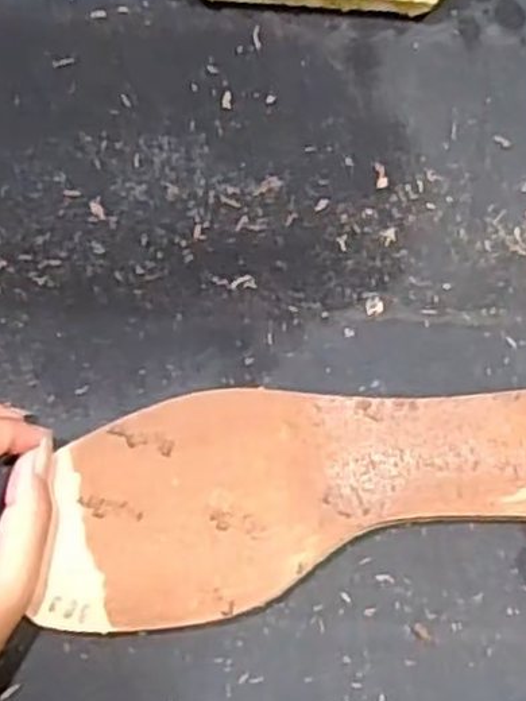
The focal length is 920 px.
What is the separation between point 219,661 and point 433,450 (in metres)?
0.115

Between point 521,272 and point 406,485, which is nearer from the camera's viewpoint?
point 406,485

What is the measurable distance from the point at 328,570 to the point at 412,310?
0.117 meters

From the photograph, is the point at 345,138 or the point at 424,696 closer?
the point at 424,696

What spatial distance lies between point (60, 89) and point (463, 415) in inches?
9.69

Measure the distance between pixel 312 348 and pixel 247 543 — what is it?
87 mm

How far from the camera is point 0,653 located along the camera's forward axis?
34.0cm

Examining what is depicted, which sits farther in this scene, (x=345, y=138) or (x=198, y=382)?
(x=345, y=138)

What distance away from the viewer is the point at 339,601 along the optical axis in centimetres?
35.5

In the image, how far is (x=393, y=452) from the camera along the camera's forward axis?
358 millimetres

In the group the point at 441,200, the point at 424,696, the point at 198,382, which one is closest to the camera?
the point at 424,696

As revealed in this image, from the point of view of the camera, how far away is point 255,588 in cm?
34.6

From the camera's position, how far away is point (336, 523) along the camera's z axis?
0.351 metres

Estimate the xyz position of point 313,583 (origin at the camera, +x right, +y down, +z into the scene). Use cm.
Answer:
(2.0, 9.1, 35.9)

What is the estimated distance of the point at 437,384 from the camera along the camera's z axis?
0.380 metres

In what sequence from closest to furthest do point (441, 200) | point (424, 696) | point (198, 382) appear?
point (424, 696)
point (198, 382)
point (441, 200)

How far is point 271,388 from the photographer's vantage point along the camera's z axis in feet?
1.237

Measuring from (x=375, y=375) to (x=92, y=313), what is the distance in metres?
0.123

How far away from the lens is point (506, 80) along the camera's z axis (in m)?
0.428

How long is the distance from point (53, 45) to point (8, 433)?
19.9cm

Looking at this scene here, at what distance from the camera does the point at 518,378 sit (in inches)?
14.91

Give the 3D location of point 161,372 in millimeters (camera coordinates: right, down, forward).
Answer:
(-42, 9, 385)

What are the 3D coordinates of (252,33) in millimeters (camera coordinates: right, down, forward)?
(-4, -149, 434)
